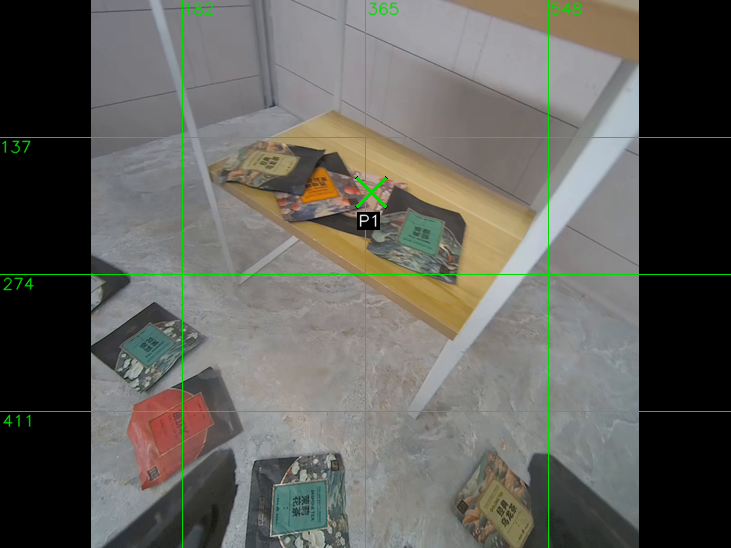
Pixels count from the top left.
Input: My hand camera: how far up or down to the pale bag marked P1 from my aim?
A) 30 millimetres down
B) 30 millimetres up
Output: B)
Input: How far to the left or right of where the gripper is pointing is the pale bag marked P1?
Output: 12 millimetres left
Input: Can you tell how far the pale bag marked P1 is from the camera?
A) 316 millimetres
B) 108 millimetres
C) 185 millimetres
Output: A)
